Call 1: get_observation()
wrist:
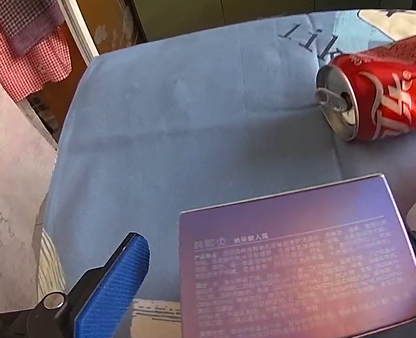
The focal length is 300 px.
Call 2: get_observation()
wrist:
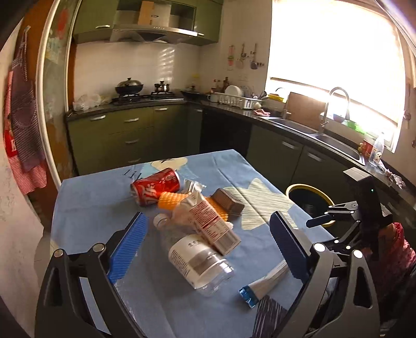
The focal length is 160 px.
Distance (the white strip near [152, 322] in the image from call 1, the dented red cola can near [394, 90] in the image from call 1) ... 20.1 centimeters
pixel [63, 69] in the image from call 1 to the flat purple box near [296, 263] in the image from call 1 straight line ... 96.6 centimeters
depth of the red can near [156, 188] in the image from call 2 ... 34.2 centimeters
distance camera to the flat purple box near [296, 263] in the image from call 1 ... 8.7 centimeters
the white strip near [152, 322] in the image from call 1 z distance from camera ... 16.2 centimeters
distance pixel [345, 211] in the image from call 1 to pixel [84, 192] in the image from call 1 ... 20.2 centimeters
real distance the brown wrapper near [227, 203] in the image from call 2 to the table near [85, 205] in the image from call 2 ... 34.4 centimeters
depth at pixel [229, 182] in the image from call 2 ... 47.8 centimeters
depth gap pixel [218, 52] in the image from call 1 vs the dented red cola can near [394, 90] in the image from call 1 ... 12.8 centimeters
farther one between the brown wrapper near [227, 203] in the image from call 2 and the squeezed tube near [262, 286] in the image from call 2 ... the brown wrapper
